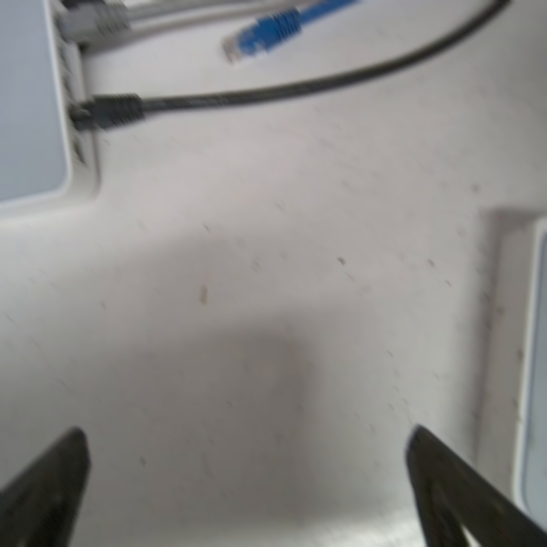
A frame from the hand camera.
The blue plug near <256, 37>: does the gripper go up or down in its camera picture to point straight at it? up
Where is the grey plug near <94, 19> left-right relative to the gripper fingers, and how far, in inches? left: 2.9 inches
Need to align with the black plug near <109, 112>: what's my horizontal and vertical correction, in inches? left: 2.5 inches, up: 3.0 inches
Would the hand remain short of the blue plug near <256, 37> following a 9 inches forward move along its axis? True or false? false
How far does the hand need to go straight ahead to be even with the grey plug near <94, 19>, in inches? 5.3 inches
